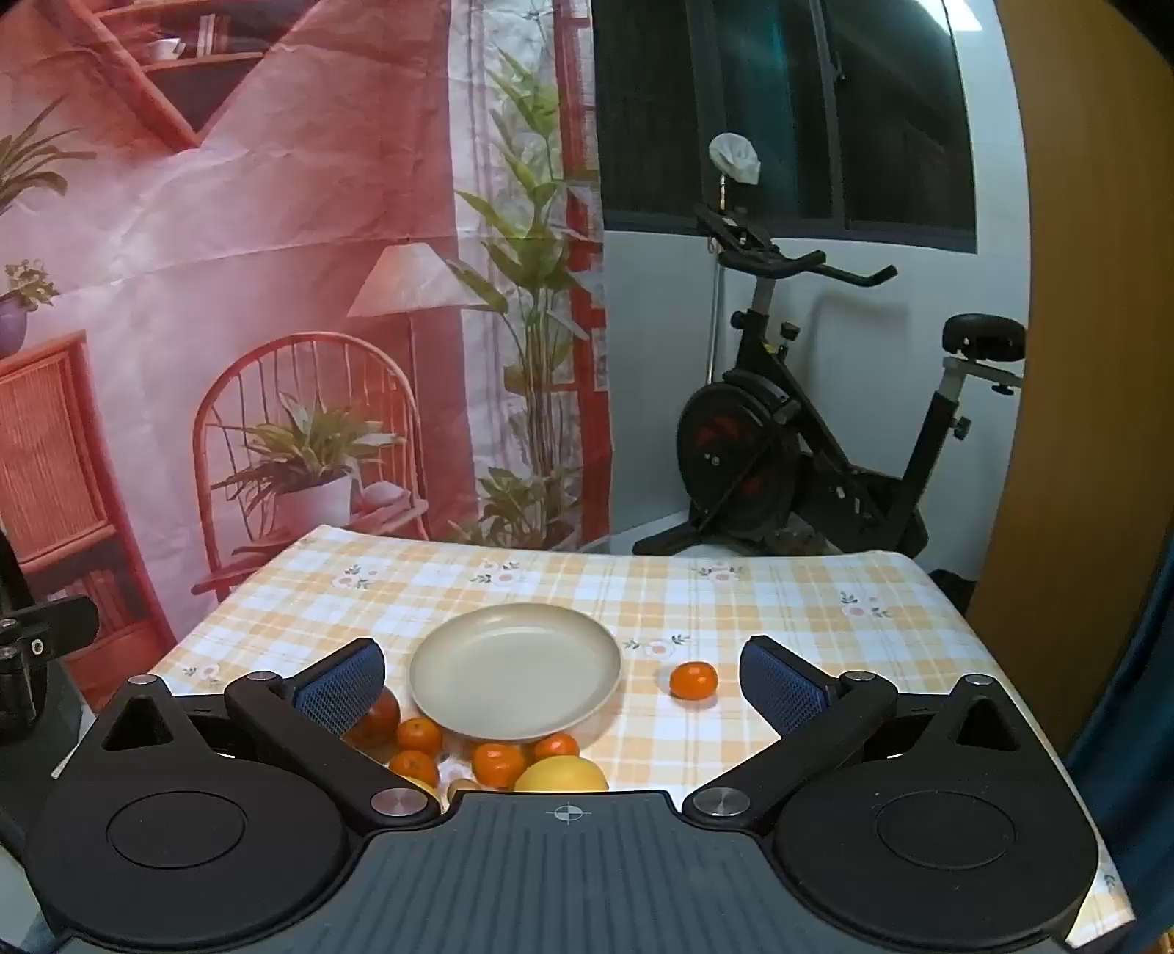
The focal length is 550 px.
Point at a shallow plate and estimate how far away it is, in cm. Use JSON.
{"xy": [515, 671], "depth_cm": 50.5}
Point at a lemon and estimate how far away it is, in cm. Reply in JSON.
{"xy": [560, 773], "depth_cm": 33.6}
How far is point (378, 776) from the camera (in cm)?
6.1
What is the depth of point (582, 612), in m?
0.60
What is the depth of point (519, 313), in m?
1.04
